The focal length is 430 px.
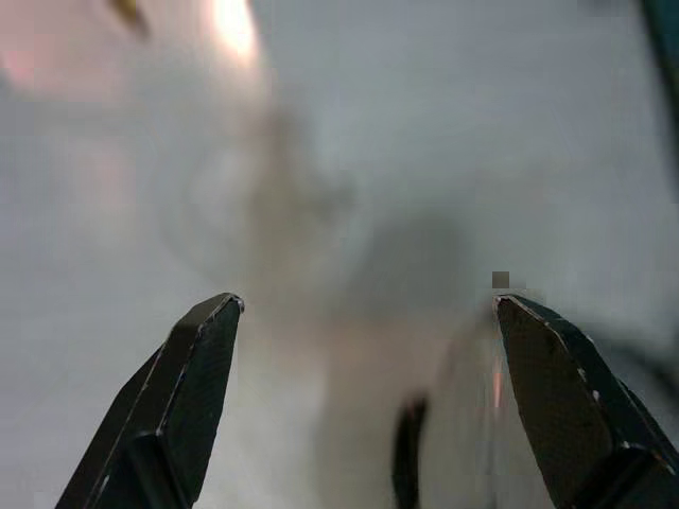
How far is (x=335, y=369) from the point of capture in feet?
1.64

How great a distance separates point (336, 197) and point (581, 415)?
1.568 feet

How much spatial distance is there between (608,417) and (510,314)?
39 millimetres

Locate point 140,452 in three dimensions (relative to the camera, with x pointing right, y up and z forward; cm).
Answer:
(-3.1, -3.0, 6.6)

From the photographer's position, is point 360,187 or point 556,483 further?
point 360,187

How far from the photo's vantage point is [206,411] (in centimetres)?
8.4

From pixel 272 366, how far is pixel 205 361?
0.44 meters

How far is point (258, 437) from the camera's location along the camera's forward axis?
49.2cm

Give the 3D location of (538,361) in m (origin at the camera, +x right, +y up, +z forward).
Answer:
(0.040, -0.022, 0.089)

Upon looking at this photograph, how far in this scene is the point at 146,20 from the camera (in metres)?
0.59

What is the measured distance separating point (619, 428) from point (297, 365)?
458 mm

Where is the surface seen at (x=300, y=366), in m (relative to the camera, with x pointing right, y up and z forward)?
(-0.049, -0.131, 0.502)

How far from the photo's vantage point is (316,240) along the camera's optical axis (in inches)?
20.91

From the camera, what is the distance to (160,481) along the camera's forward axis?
7.0 cm

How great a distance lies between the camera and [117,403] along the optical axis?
7.0cm

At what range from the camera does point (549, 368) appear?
0.09 meters

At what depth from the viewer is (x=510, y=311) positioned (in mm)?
106

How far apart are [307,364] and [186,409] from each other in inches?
17.33

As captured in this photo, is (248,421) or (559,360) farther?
(248,421)

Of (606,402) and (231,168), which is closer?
(606,402)

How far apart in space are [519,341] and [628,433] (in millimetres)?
34
